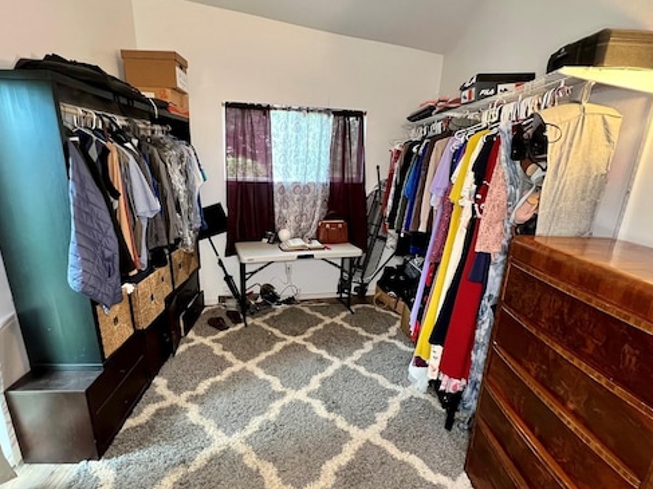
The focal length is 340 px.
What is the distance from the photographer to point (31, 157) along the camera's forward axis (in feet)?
4.52

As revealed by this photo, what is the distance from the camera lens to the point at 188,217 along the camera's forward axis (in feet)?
8.20

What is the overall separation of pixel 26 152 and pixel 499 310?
2.07 metres

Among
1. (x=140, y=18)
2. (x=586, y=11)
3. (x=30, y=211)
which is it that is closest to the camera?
(x=30, y=211)

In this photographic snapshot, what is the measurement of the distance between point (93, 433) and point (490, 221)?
209 centimetres

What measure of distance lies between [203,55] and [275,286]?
7.35ft

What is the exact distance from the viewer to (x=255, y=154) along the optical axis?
323 cm

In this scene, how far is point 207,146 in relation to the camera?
3.16 m

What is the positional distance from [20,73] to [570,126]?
2.20 m

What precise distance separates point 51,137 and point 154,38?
6.73 feet

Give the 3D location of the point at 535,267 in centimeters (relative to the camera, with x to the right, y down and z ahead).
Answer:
(73, 8, 123)

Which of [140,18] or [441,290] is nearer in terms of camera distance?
[441,290]

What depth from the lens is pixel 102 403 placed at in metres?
1.58

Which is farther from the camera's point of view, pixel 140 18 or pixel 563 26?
pixel 140 18

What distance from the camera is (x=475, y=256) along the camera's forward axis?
1.65m

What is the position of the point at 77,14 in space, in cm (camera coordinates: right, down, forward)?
(-154, -141, 209)

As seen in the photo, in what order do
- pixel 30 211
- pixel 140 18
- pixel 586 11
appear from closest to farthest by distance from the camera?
pixel 30 211 < pixel 586 11 < pixel 140 18

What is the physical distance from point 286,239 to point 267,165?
2.41 feet

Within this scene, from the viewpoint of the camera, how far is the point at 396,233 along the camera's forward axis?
3062 millimetres

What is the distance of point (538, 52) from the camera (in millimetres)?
2172

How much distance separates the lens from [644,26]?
61.6 inches

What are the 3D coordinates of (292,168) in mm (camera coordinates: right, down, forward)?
(-340, -733, 3346)

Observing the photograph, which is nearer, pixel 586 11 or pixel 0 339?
pixel 0 339
